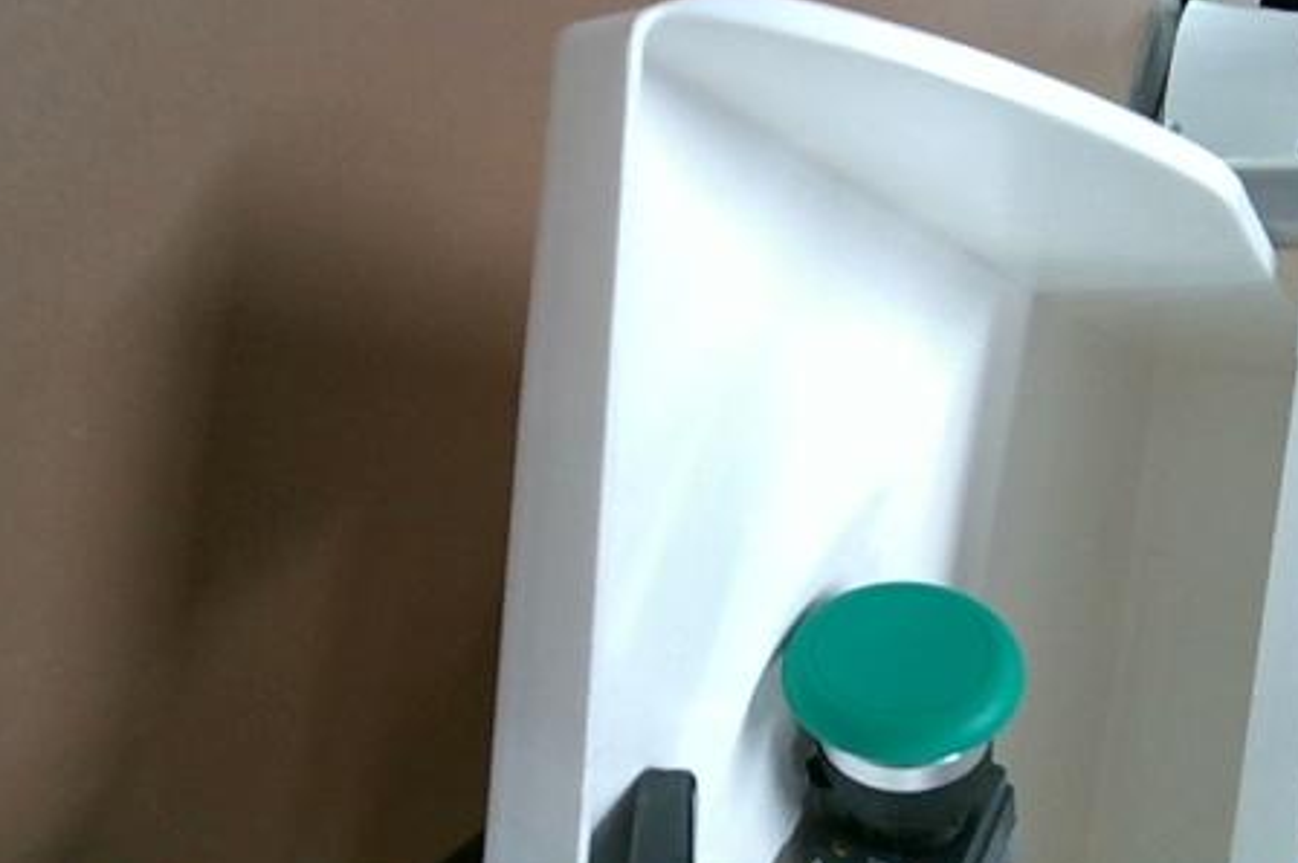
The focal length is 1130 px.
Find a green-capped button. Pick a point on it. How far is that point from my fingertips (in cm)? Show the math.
Where the fingertips would meet: pixel (605, 831), depth ≈ 16.4 cm
Green-capped button: pixel (902, 670), depth ≈ 18.5 cm
Forward = object depth - fingertip depth = 18.5 - 16.4 = 2.1 cm
Right of the fingertips ≈ 4.8 cm
Down from the fingertips ≈ -1.9 cm
Distance = √(forward² + right² + down²) = √(2.1² + 4.8² + (-1.9)²) = 5.6 cm
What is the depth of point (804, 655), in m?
0.19
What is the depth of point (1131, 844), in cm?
26.2
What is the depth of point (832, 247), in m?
0.19
